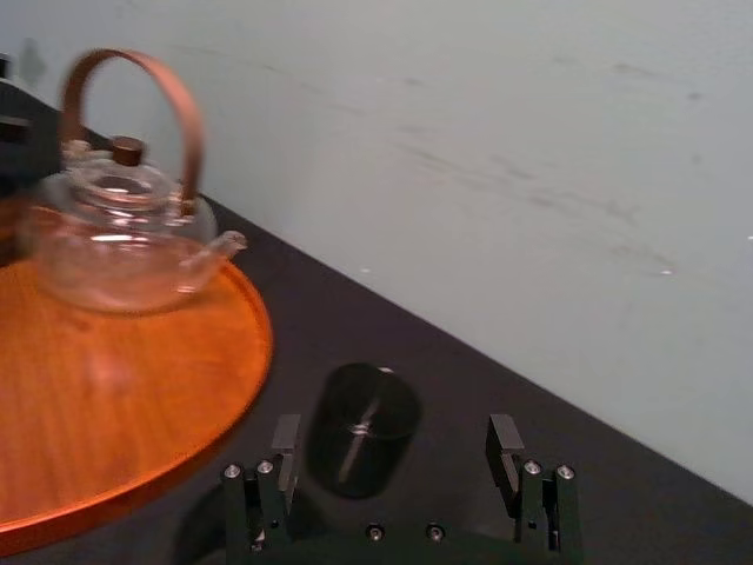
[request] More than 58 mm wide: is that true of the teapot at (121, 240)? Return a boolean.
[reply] true
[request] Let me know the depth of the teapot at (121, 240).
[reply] 338 mm
